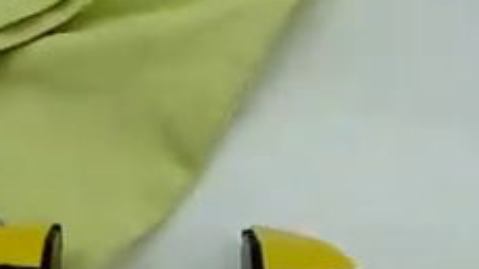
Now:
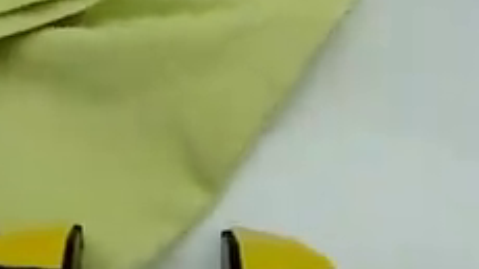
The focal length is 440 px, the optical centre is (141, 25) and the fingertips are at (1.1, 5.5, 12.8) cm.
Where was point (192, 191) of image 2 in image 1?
[174, 172]
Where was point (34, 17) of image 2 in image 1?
[26, 26]
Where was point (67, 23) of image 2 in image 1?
[56, 32]
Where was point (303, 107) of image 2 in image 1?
[276, 88]
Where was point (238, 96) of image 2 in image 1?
[215, 83]
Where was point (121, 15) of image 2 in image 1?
[107, 16]
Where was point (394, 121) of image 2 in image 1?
[368, 98]
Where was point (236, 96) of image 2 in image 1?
[213, 83]
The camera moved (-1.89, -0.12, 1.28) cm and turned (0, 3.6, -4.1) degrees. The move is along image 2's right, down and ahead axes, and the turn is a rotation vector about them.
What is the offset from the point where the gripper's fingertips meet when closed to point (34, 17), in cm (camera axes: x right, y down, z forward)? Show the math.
In image 1: (26, 26)
Lens distortion: small
With the camera's turn undone = (26, 26) rotated by (0, -3.6, 4.1) degrees = (-4, 17)
Parallax in x = -4 - 34 = -38 px
Pixels from centre = -4 - 141 = -145 px
Depth = (focal length * move right - pixels from centre * move ahead) / parallax = (440 * (-1.89) - (-145) * 1.28) / (-38) = (-831.6 - (-185.6)) / (-38) = -646 / (-38) = 17.0 cm
Right of the camera = (x - centre x) * depth / focal length = (34 - 141) * 17.0 / 440 = -4.1 cm
Down from the camera = (y - centre y) * depth / focal length = (17 - 25) * 17.0 / 440 = -0.3 cm
Offset = (right, down, depth) - fingertips = (-4.1, -0.3, 17.0) - (1.1, 5.5, 12.8) = (-5.2, -5.8, 4.2) cm
Between the fingers? no
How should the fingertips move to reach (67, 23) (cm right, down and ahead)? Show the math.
In image 1: (56, 32)
Lens distortion: small
With the camera's turn undone = (56, 32) rotated by (0, -3.6, 4.1) degrees = (27, 25)
Parallax in x = 27 - 67 = -40 px
Pixels from centre = 27 - 141 = -114 px
Depth = (focal length * move right - pixels from centre * move ahead) / parallax = (440 * (-1.89) - (-114) * 1.28) / (-40) = (-831.6 - (-145.92)) / (-40) = -685.68 / (-40) = 17.1 cm
Right of the camera = (x - centre x) * depth / focal length = (67 - 141) * 17.1 / 440 = -2.9 cm
Down from the camera = (y - centre y) * depth / focal length = (23 - 25) * 17.1 / 440 = -0.1 cm
Offset = (right, down, depth) - fingertips = (-2.9, -0.1, 17.1) - (1.1, 5.5, 12.8) = (-4.0, -5.6, 4.3) cm
Between the fingers? no
